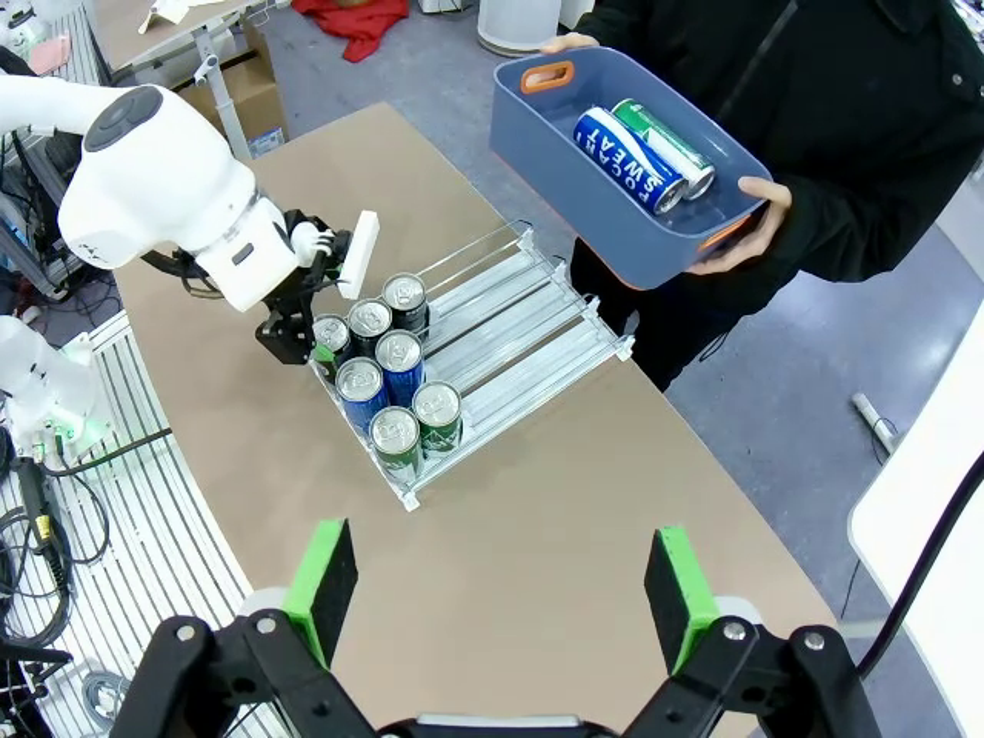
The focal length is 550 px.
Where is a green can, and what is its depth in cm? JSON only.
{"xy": [435, 400], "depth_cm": 57.7}
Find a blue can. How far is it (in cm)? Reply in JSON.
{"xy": [603, 137], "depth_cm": 54.0}
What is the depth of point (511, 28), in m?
2.192
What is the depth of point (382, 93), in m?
2.186
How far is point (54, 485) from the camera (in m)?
0.749
